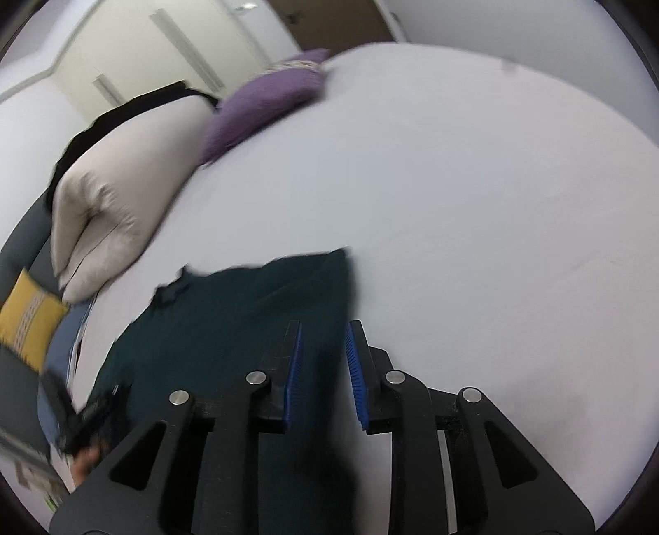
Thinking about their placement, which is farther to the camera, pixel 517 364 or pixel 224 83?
pixel 224 83

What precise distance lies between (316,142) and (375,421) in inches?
14.23

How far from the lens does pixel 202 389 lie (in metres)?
0.185

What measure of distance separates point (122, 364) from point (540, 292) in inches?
18.97

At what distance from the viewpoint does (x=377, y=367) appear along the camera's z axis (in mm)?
89

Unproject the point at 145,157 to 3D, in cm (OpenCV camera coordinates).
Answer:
(-47.2, -30.1, 51.4)

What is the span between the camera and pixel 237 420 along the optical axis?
6.0cm

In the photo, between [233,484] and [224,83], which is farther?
[224,83]

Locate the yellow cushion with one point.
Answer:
(29, 317)

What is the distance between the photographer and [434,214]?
168mm

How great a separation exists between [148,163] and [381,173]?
24.62 inches

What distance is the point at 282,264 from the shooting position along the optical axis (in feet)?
0.708

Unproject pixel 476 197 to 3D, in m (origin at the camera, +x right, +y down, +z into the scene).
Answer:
(0.107, -0.052, 0.155)

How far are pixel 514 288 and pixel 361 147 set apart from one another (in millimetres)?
227

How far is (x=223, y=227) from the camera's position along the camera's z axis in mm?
338

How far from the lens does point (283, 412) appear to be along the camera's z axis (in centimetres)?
7.0

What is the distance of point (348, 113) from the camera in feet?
1.173

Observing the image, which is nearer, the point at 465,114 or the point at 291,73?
the point at 465,114
